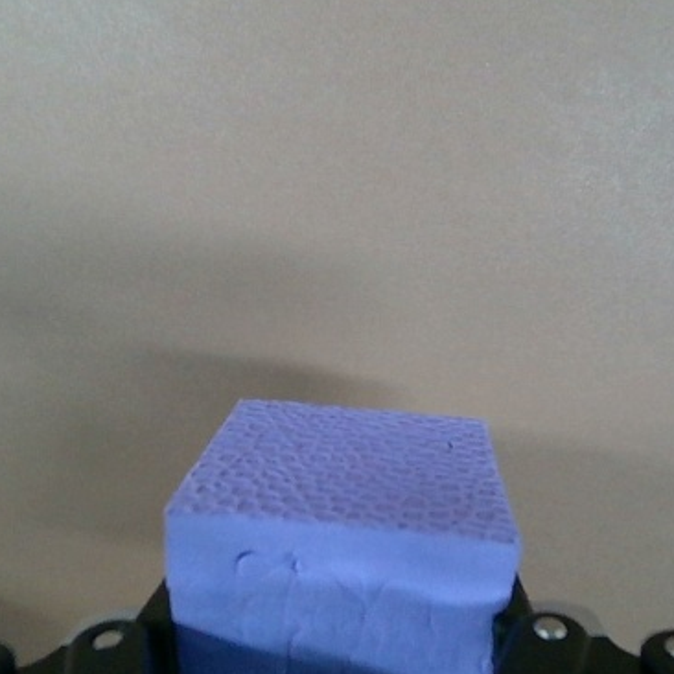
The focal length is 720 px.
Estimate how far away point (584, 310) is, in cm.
24.0
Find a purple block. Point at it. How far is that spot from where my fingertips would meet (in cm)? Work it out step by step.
Where the fingertips would meet: at (347, 560), depth ~ 16.4 cm
Purple block: at (343, 546), depth ~ 11.0 cm
Ahead = object depth - fingertip depth = 11.0 - 16.4 = -5.4 cm
Right of the fingertips ~ 0.3 cm
Down from the fingertips ~ -2.2 cm
Straight-line distance = sqrt(ahead**2 + right**2 + down**2) = sqrt((-5.4)**2 + 0.3**2 + (-2.2)**2) = 5.8 cm
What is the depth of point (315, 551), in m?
0.110
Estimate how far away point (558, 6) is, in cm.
22.9
